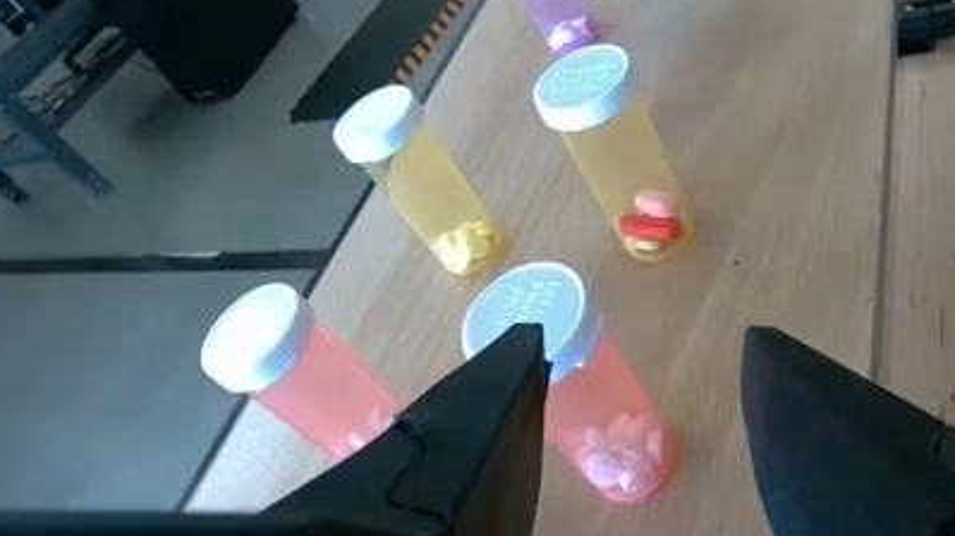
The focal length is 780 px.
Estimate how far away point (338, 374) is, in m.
0.190
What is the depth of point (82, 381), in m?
2.150
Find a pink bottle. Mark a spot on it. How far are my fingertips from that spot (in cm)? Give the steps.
Where the fingertips would meet: pixel (658, 363), depth ≈ 11.0 cm
Pink bottle: pixel (276, 357), depth ≈ 17.4 cm
Ahead = object depth - fingertip depth = 17.4 - 11.0 = 6.4 cm
Right of the fingertips ≈ -8.0 cm
Down from the fingertips ≈ 1.0 cm
Distance = sqrt(ahead^2 + right^2 + down^2) = sqrt(6.4^2 + (-8.0)^2 + 1.0^2) = 10.3 cm
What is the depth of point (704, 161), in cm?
24.8
